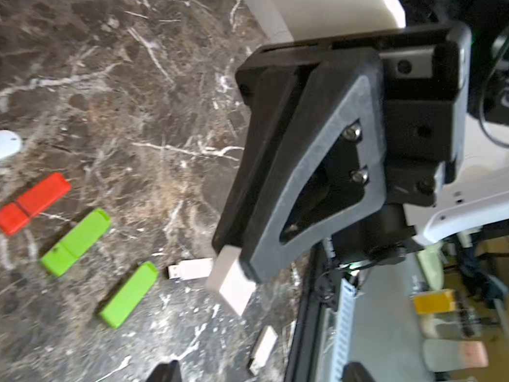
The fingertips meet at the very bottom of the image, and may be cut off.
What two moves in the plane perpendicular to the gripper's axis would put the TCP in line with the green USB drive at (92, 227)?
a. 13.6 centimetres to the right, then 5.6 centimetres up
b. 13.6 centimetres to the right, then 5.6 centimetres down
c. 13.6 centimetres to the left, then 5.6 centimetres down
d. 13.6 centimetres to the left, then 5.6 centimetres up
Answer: c
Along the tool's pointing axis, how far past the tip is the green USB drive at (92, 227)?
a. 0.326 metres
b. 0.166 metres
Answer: b
